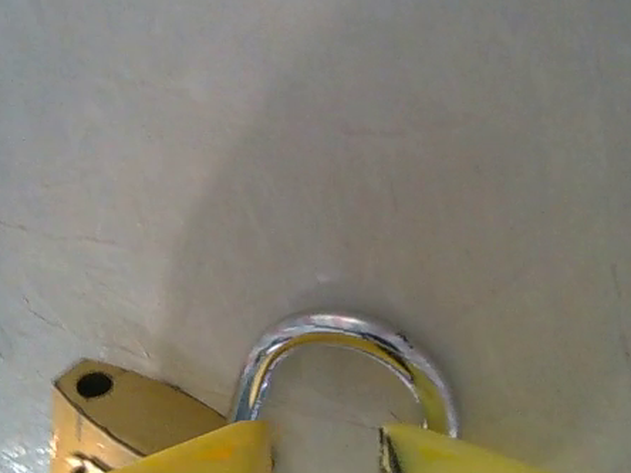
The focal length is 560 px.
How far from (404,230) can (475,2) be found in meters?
0.03

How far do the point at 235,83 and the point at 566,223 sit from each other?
0.05m

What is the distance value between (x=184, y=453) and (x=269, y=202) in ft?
0.13

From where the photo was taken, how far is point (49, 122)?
0.11 meters

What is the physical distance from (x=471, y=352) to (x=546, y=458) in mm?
21

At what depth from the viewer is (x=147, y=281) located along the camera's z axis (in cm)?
11.3

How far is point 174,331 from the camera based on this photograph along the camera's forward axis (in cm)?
11.4

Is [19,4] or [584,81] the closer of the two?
[584,81]

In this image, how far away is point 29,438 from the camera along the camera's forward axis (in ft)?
0.52

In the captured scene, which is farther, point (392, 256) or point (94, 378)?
point (94, 378)

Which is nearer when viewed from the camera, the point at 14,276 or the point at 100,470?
the point at 100,470

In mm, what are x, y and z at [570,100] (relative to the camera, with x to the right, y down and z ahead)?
(31, -17, 68)

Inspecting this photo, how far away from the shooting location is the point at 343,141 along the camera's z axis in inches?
3.28

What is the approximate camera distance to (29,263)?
12.8 cm

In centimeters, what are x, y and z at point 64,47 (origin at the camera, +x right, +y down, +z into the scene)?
(-4.5, -3.4, 10.1)

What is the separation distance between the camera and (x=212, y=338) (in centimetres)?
11.0

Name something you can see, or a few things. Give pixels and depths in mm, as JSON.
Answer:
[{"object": "brass padlock", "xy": [117, 416], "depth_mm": 109}]

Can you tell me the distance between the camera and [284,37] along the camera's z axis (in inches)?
3.21
